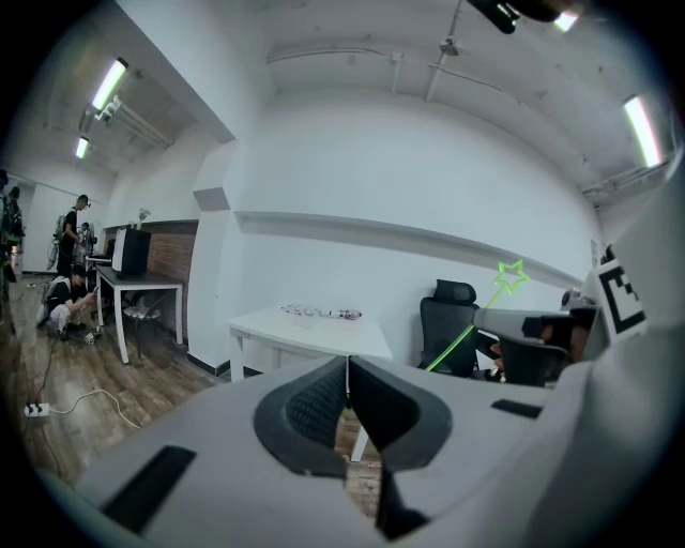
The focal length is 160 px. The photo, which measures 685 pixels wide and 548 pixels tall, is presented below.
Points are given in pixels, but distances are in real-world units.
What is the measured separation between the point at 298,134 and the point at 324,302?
59.98 inches

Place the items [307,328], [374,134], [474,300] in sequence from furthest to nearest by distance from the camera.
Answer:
[374,134]
[474,300]
[307,328]

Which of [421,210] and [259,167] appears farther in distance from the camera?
[259,167]

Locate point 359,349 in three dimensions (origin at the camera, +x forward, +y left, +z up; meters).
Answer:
(0.646, -0.065, -0.322)

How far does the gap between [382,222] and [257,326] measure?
1008 mm

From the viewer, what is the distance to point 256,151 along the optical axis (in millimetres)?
1197

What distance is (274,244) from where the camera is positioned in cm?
130.5

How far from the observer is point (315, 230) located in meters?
1.283

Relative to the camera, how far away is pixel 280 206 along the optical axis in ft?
3.764

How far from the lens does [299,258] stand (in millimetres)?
1283

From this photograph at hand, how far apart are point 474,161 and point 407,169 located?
71.9 centimetres

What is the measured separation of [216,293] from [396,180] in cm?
168.8

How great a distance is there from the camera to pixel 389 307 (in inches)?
47.78

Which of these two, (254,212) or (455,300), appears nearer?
(455,300)

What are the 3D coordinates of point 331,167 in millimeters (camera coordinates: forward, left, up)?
(1130, 97, 834)

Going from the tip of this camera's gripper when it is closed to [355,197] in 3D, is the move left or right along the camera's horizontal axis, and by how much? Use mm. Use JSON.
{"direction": "right", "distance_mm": 81}

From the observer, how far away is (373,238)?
124.6 cm

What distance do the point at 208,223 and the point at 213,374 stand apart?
1366 millimetres

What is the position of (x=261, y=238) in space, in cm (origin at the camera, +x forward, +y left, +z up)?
(131.8, 72.2, 31.4)

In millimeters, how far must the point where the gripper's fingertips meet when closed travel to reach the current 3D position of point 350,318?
1078

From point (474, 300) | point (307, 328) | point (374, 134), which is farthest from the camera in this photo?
point (374, 134)

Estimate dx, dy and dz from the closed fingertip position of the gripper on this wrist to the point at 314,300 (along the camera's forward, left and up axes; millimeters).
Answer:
(1148, 242, -158)

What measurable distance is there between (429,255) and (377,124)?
1.248 meters

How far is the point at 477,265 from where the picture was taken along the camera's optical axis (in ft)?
3.834

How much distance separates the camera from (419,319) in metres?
1.192

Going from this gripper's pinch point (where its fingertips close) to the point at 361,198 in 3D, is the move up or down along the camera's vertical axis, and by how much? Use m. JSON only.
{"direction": "up", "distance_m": 0.598}
